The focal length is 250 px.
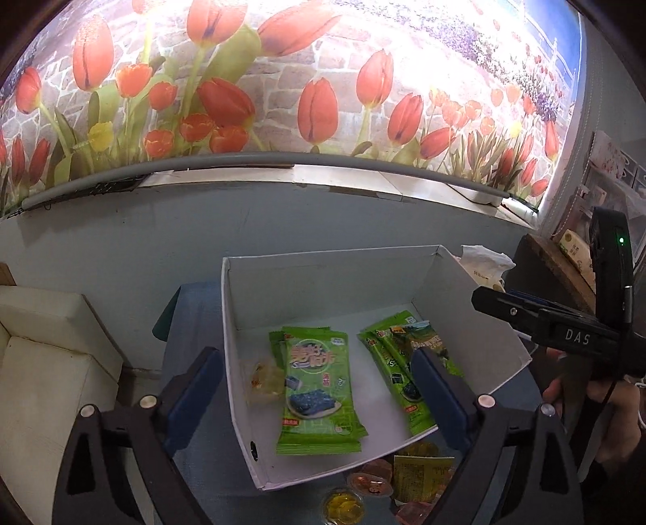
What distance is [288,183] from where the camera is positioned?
1.258ft

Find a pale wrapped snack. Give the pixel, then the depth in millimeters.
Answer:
[264,381], 256 millimeters

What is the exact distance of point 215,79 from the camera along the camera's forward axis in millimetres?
223

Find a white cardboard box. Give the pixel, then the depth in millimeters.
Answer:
[331,283], 301 millimeters

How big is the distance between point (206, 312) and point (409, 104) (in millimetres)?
443

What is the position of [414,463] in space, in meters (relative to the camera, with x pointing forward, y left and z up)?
(0.183, -0.094, -0.181)

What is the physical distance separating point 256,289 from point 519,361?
0.313m

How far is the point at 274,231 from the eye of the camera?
0.433 meters

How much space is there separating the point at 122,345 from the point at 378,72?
3.084ft

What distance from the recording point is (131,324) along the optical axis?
1.733 ft

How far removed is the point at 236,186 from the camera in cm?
36.8

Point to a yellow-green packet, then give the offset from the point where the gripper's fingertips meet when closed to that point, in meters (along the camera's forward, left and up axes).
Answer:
[421, 476], offset (0.040, -0.100, -0.157)

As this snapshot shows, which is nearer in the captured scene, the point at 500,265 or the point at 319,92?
the point at 319,92

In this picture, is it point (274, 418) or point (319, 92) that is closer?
point (274, 418)

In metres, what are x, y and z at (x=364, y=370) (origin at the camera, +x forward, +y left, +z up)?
(0.290, -0.056, -0.112)

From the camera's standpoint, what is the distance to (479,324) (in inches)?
10.40

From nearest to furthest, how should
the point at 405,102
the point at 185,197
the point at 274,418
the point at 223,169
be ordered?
the point at 274,418, the point at 405,102, the point at 185,197, the point at 223,169

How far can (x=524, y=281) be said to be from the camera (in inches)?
26.38

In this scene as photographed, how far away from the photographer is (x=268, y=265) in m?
0.256

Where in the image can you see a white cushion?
[44, 363]

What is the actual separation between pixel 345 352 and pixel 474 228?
45.8cm
